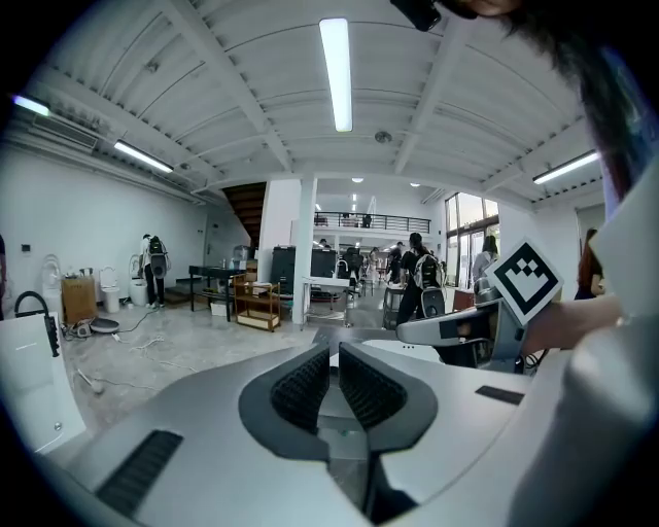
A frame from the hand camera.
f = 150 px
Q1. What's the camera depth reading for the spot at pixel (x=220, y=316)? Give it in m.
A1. 2.37 m

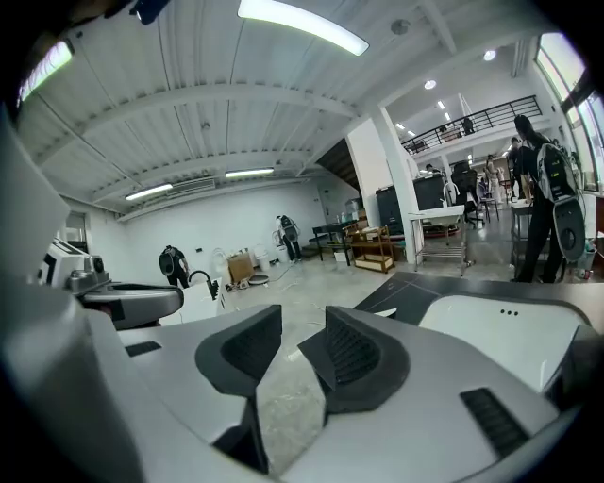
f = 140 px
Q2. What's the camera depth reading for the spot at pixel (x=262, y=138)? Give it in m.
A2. 2.52 m

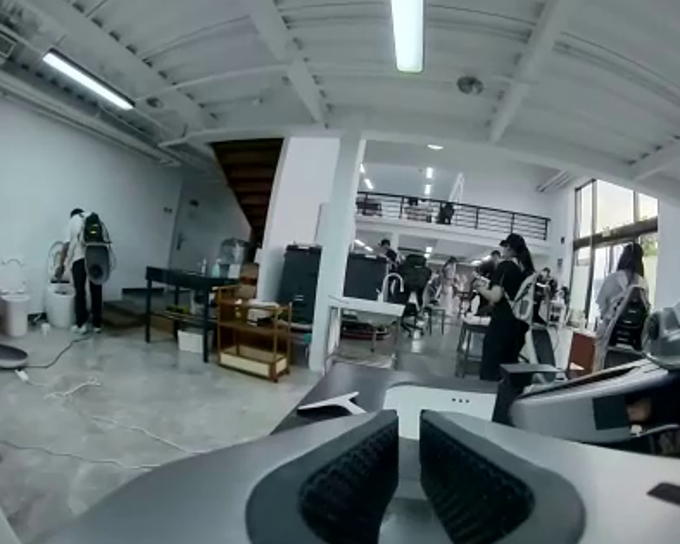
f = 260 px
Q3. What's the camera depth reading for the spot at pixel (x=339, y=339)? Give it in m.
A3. 2.96 m

